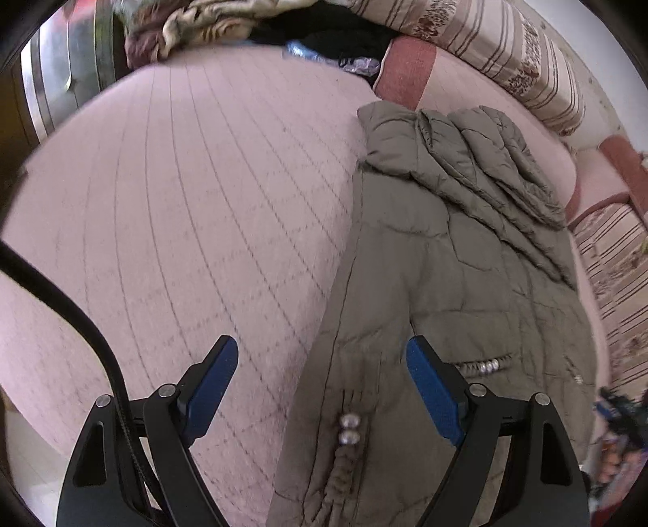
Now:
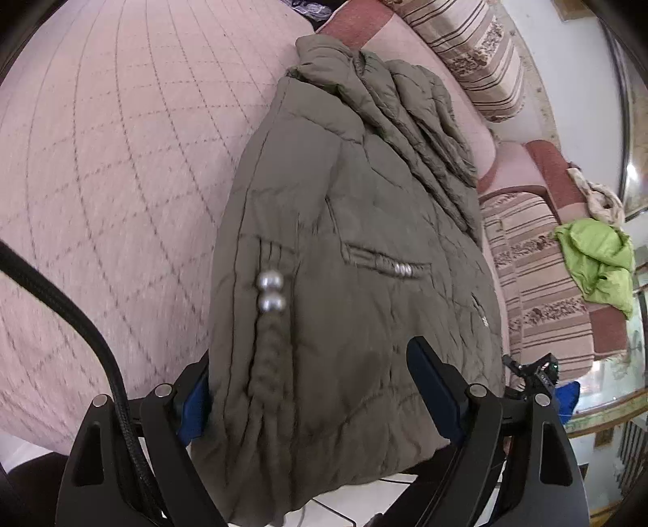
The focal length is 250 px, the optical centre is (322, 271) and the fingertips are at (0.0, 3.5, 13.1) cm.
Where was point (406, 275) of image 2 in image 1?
[493, 370]
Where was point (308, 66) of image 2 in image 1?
[376, 156]
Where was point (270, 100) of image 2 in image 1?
[349, 206]
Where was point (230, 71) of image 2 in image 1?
[301, 178]
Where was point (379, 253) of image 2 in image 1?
[463, 363]
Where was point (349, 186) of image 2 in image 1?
[435, 298]
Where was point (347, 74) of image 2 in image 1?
[417, 155]
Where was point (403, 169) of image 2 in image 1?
[491, 244]
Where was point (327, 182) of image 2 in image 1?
[411, 303]
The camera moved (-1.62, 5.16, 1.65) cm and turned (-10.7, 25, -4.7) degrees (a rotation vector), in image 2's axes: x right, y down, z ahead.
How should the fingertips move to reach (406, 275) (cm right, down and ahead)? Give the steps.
Match in image 1: (493, 370)
Lens distortion: too large to triangulate
Estimated depth ~ 17.8 cm
Right of the camera ~ 6.2 cm
Down from the camera ~ 0.3 cm
Offset = (right, down, depth) - fingertips = (6.2, 0.3, 17.8) - (0.0, 3.5, 13.1) = (6.2, -3.2, 4.7) cm
Would the fingertips close on that exact spot? no
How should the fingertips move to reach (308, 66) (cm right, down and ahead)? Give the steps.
Match in image 1: (376, 156)
Lens distortion: too large to triangulate
Estimated depth ~ 20.1 cm
Right of the camera ~ -1.6 cm
Down from the camera ~ -22.0 cm
Offset = (right, down, depth) - fingertips = (-1.6, -22.0, 20.1) - (0.0, 3.5, 13.1) = (-1.6, -25.5, 7.0) cm
Would the fingertips close on that exact spot? no
